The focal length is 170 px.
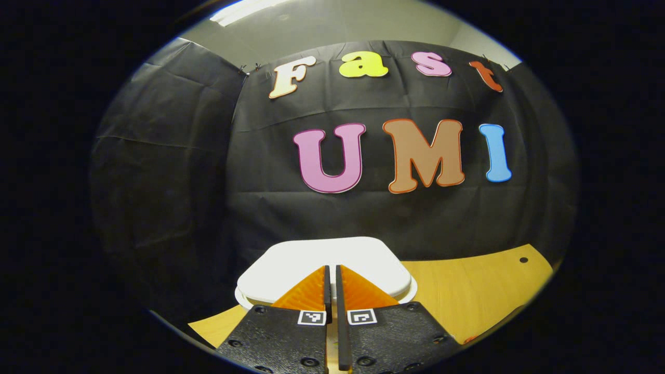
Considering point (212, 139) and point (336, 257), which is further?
point (212, 139)

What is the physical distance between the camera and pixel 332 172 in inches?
25.48

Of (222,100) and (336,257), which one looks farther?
(222,100)

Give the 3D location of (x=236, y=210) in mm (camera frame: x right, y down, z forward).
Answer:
(-505, 133, 757)

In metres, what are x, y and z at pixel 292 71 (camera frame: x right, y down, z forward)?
(-0.214, -0.722, 0.656)

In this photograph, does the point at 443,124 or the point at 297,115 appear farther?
the point at 297,115

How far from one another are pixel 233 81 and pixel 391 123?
93.5cm

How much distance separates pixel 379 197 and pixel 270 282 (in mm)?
525

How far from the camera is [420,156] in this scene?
20.75 inches

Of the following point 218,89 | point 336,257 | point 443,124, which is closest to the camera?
point 336,257

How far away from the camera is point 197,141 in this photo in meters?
0.511

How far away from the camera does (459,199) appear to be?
1.636 feet

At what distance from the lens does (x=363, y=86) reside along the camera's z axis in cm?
56.8

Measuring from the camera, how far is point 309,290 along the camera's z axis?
0.100m

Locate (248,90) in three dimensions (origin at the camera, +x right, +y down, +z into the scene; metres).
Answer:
(-0.517, -0.687, 0.739)

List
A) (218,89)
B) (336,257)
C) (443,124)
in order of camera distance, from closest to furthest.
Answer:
1. (336,257)
2. (443,124)
3. (218,89)

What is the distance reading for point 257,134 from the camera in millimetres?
737

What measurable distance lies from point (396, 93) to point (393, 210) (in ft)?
1.779

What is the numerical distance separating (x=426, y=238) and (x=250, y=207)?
828mm

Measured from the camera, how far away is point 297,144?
2.238ft

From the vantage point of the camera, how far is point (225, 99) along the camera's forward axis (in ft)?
2.072

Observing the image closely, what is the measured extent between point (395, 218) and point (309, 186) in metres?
0.379

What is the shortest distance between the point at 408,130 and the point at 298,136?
1.490 ft
